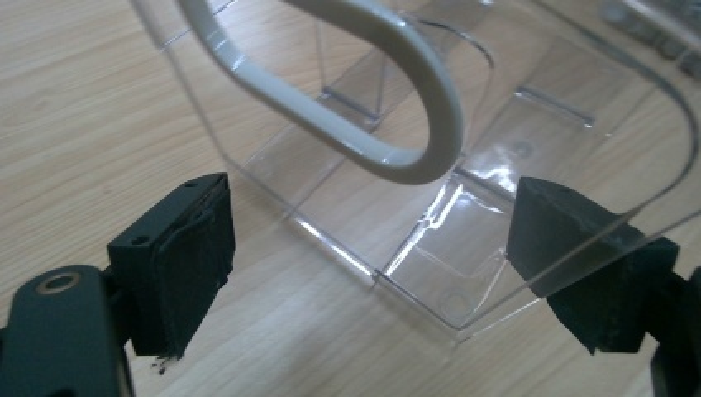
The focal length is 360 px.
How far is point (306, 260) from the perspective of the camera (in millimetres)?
175

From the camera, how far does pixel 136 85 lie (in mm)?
236

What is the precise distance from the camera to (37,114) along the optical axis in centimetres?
22.5

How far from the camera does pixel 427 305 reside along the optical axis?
0.164m

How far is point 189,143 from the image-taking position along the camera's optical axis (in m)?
0.212

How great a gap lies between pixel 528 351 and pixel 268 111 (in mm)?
189

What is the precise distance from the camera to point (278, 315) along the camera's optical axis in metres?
0.163

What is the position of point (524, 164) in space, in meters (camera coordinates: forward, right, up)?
(0.202, 0.098, 0.019)

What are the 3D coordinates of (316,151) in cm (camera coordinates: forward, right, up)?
(20.8, -2.0, 2.7)

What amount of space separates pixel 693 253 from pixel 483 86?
0.141 meters

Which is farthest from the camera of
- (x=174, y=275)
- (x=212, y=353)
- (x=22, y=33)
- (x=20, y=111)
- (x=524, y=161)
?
(x=22, y=33)

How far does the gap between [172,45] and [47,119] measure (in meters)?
0.093

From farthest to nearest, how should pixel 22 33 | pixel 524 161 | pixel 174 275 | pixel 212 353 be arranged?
pixel 22 33 → pixel 524 161 → pixel 212 353 → pixel 174 275

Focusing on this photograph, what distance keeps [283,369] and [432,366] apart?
6.3 centimetres

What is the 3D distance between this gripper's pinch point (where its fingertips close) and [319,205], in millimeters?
86

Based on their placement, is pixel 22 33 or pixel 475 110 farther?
pixel 22 33

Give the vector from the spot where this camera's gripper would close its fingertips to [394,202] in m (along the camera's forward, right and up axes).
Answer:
(0.083, 0.018, -0.007)

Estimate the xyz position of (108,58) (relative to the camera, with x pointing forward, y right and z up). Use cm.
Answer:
(25.0, -17.0, 9.8)

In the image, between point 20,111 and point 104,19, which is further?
point 104,19

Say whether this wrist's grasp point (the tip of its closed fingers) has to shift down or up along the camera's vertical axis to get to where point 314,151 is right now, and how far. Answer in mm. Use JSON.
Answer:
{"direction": "up", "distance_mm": 23}

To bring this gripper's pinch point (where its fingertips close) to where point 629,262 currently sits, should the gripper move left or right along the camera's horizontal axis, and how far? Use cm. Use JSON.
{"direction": "right", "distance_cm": 4.5}

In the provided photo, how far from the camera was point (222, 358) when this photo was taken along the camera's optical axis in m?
0.154

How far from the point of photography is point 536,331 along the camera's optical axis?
0.519 ft

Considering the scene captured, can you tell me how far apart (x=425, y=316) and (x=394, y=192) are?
0.216 ft

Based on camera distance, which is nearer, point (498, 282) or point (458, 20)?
point (498, 282)

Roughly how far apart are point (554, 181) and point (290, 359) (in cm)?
16.5

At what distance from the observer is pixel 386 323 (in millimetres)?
161
